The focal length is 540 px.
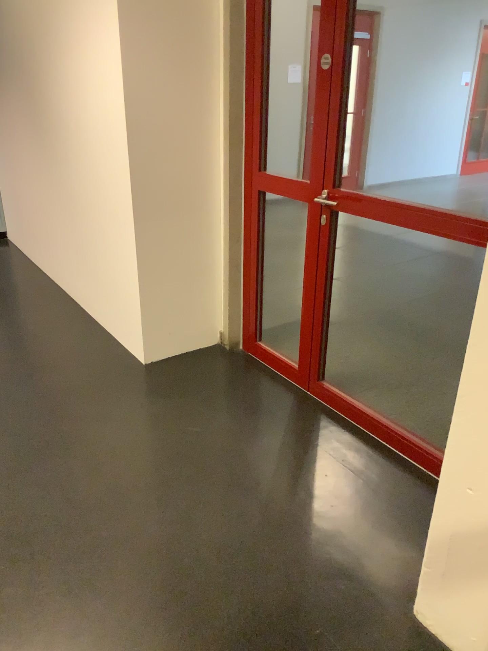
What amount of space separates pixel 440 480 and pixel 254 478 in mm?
968

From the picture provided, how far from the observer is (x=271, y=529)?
2.01 m

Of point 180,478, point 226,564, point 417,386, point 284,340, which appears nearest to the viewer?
point 226,564

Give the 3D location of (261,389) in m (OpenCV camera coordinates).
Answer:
(0.10, 0.39, 2.94)

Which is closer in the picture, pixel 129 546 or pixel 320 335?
pixel 129 546

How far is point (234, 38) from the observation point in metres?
2.74

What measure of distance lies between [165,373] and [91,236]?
103 centimetres

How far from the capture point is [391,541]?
6.40 feet

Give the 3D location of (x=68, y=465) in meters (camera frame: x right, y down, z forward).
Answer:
(-0.75, 0.63, 2.32)

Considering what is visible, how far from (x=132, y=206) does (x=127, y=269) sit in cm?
47

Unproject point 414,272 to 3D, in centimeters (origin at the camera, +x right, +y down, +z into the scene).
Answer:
(151, -41, 474)

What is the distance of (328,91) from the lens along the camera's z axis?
2264 mm

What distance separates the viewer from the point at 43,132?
3.74m

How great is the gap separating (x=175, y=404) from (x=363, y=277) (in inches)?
94.9

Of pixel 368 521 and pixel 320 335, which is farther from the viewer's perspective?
pixel 320 335

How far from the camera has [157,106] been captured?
106 inches

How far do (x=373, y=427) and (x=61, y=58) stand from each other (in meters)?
2.89

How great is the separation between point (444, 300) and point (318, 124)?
2.32 m

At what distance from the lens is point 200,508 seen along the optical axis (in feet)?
6.89

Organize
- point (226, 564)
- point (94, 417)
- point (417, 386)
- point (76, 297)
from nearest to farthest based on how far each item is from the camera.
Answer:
point (226, 564) → point (94, 417) → point (417, 386) → point (76, 297)

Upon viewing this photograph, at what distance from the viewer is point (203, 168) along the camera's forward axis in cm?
298

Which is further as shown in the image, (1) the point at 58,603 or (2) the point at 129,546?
(2) the point at 129,546

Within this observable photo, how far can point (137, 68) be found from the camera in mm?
2559
